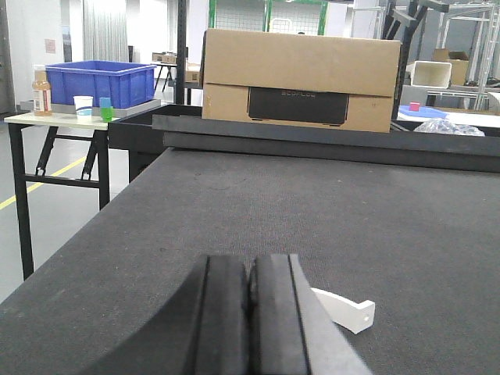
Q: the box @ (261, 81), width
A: 8.8 inches
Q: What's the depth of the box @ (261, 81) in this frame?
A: 38.6 inches
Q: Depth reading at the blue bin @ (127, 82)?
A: 70.9 inches
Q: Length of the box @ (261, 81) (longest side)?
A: 19.1 inches
